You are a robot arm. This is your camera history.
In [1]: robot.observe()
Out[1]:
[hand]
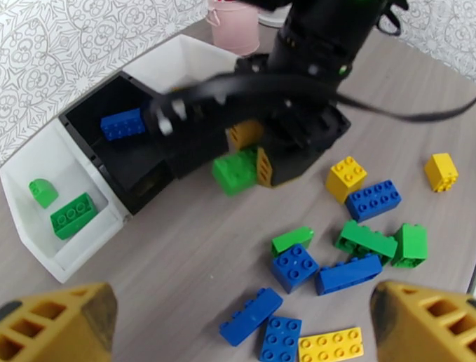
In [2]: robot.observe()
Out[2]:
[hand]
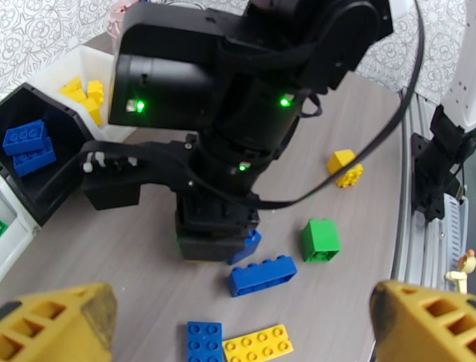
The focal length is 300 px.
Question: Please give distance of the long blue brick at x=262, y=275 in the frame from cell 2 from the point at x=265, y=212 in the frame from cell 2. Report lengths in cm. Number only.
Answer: 10.0

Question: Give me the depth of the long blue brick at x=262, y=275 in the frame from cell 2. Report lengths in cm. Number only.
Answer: 26.9

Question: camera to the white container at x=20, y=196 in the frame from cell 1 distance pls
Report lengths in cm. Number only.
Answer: 30.9

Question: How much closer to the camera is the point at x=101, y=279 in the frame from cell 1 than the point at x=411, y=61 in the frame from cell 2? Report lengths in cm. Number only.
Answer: 29.4

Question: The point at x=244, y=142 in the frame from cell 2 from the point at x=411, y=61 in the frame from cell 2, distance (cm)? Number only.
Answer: 65.1

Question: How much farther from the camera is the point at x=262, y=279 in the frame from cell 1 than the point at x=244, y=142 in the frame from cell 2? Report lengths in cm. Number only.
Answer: 10.6

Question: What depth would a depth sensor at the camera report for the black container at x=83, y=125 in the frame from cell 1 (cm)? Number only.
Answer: 37.9

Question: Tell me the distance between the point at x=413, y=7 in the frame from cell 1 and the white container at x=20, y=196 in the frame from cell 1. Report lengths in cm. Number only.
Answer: 86.2

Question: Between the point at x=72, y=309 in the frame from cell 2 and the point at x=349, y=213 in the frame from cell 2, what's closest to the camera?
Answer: point at x=72, y=309 in the frame from cell 2

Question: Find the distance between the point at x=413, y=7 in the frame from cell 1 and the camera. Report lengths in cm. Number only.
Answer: 50.5

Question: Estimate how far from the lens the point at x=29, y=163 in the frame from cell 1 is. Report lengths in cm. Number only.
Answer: 33.3

